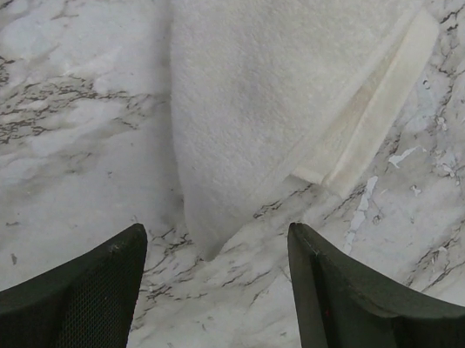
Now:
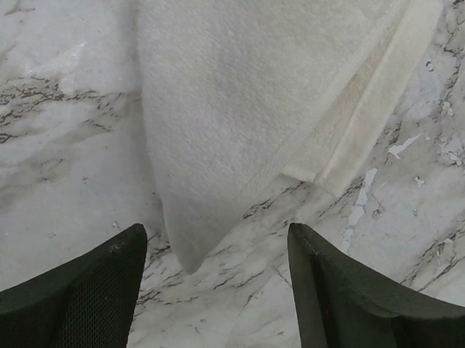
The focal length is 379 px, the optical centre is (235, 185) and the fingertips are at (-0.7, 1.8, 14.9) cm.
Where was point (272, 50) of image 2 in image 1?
[292, 59]
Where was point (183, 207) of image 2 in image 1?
[206, 197]
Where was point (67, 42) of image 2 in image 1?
[105, 46]
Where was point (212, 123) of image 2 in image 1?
[234, 122]
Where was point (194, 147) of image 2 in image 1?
[218, 143]
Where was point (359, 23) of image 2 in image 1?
[367, 40]
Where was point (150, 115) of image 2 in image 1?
[178, 112]
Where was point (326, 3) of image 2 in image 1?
[340, 20]
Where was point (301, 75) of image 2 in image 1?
[316, 82]
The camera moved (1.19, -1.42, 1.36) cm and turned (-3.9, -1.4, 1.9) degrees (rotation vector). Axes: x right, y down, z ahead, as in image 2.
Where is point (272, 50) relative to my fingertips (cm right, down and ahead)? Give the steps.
Same point in image 1: (292, 59)
Lens distortion: small
Corrected for the turn = (292, 59) rotated by (3.9, 1.4, -1.9) degrees = (298, 27)
Shift in x = 298 - 272 = 26 px
Pixels from centre = 298 - 235 = 63 px
Depth = (focal length · move right - pixels from centre · move ahead) / shift = (379 · 1.19 - 63 · 1.36) / 26 = (451.01 - 85.68) / 26 = 365.33 / 26 = 14.1 cm
Right of the camera = (x - centre x) · depth / focal length = (272 - 235) · 14.1 / 379 = 1.4 cm
Down from the camera = (y - centre y) · depth / focal length = (50 - 185) · 14.1 / 379 = -5.0 cm
Offset = (right, down, depth) - fingertips = (1.4, -5.0, 14.1) - (-0.7, 1.8, 14.9) = (2.1, -6.8, -0.8) cm
Between the fingers? no
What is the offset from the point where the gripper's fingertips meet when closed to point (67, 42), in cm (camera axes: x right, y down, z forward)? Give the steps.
Same point in image 1: (105, 46)
Lens distortion: small
Corrected for the turn = (105, 46) rotated by (3.9, 1.4, -1.9) degrees = (107, 22)
Shift in x = 107 - 67 = 40 px
Pixels from centre = 107 - 235 = -128 px
Depth = (focal length · move right - pixels from centre · move ahead) / shift = (379 · 1.19 - (-128) · 1.36) / 40 = (451.01 - (-174.08)) / 40 = 625.09 / 40 = 15.6 cm
Right of the camera = (x - centre x) · depth / focal length = (67 - 235) · 15.6 / 379 = -6.9 cm
Down from the camera = (y - centre y) · depth / focal length = (42 - 185) · 15.6 / 379 = -5.9 cm
Offset = (right, down, depth) - fingertips = (-6.9, -5.9, 15.6) - (-0.7, 1.8, 14.9) = (-6.2, -7.7, 0.7) cm
Between the fingers? no
